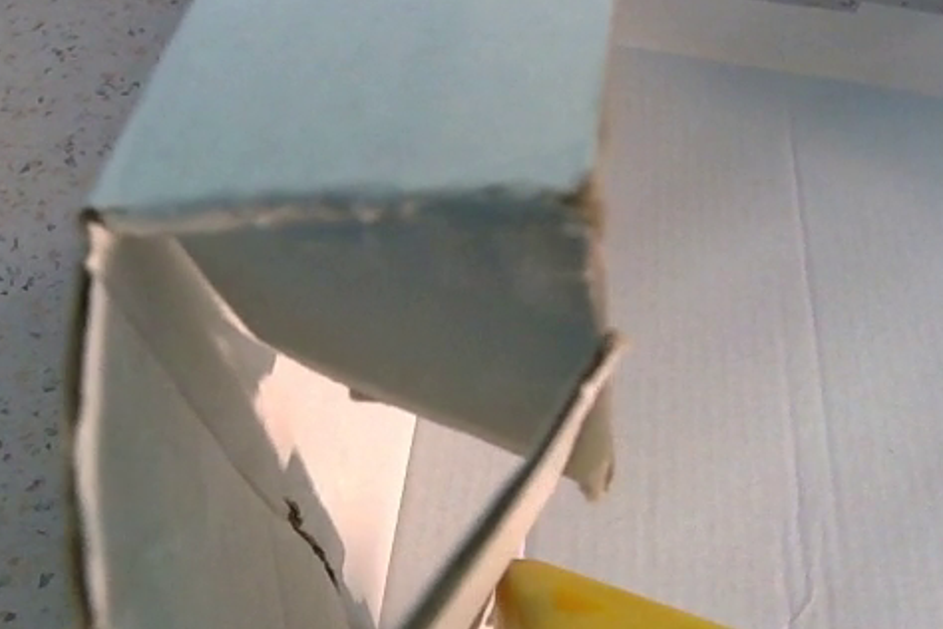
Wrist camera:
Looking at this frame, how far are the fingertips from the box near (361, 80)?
I estimate 6.9 centimetres.
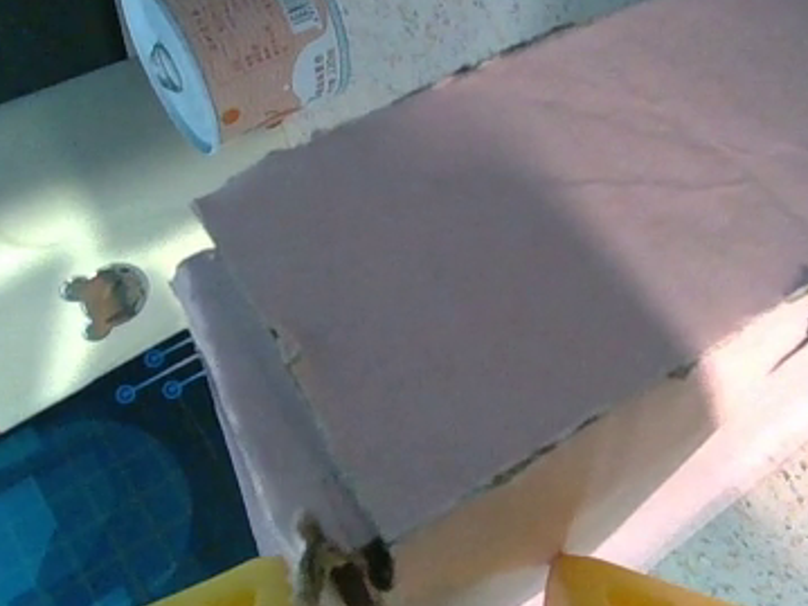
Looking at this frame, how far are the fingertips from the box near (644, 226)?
I estimate 4.9 centimetres.
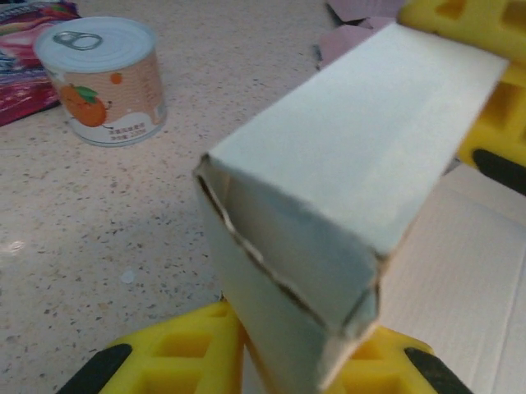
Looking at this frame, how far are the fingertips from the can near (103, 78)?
I estimate 18.2 centimetres.
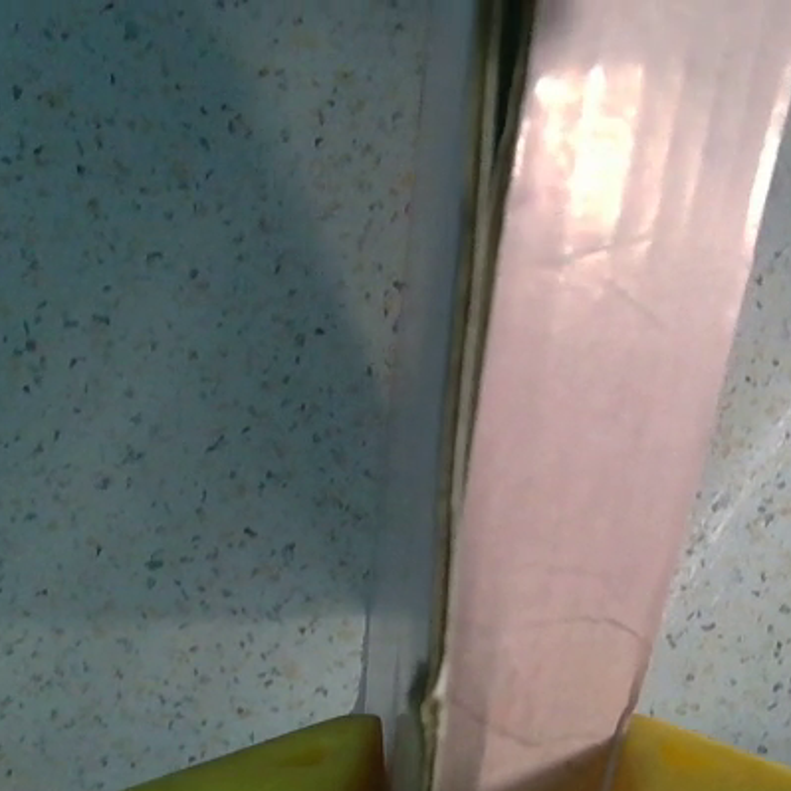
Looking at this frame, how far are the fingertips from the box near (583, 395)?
I estimate 4.9 centimetres.
